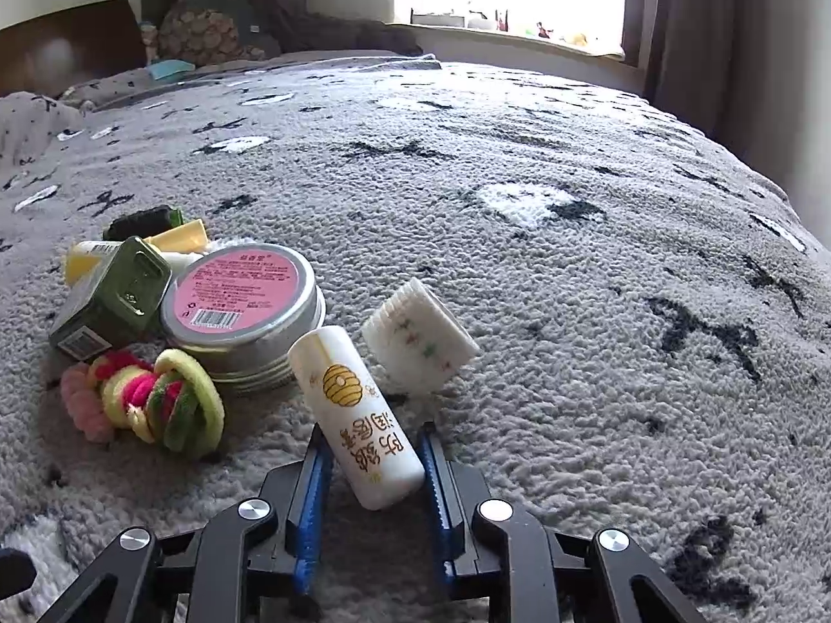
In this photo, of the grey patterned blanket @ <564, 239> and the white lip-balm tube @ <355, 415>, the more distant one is the grey patterned blanket.
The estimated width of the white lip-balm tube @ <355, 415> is 2.0 cm.
